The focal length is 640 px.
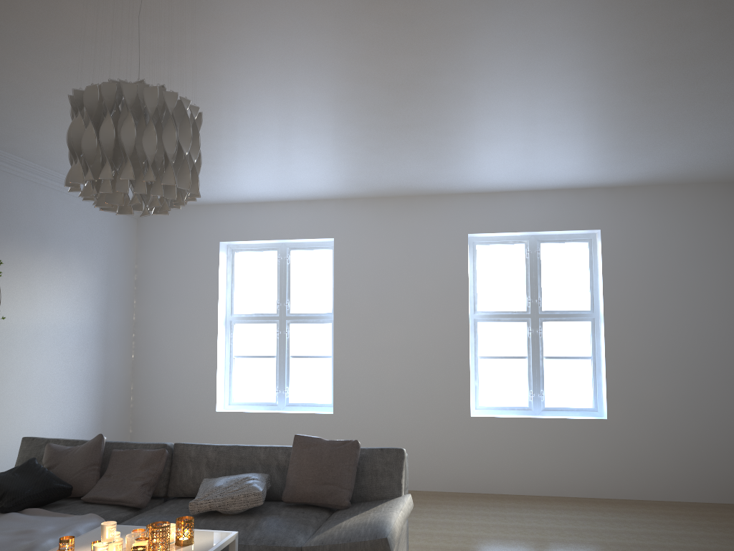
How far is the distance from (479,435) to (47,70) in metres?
4.48

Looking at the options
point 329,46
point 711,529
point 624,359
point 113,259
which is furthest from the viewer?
point 113,259

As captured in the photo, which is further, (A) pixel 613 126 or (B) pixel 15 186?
(B) pixel 15 186

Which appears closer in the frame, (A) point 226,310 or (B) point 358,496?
(B) point 358,496

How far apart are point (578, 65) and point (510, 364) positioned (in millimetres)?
3421

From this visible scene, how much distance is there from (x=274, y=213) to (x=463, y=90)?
10.5 feet

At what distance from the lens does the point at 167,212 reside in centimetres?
182

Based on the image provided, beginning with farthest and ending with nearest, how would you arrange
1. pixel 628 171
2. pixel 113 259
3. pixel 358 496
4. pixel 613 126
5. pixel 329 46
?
pixel 113 259 > pixel 628 171 > pixel 613 126 > pixel 358 496 > pixel 329 46

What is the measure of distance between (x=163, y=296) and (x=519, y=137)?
3.99 meters

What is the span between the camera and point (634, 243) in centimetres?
576

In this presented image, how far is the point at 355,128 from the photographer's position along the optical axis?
4239mm

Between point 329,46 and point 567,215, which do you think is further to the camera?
point 567,215

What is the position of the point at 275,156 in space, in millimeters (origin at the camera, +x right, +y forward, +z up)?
(-698, 4852, 988)

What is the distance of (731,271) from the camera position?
5590 mm

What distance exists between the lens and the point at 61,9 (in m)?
2.73

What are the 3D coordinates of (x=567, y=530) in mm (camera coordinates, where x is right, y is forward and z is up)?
(1466, 4651, -1791)

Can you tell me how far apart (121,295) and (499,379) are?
12.6ft

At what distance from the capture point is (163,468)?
3.88 m

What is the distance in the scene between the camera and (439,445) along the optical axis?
5918 millimetres

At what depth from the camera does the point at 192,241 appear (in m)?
6.56

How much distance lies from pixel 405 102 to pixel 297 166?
1.56 metres

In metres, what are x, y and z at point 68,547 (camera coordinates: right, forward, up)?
(-1.26, 2.68, -1.11)

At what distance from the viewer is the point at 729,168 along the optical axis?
5.22 m
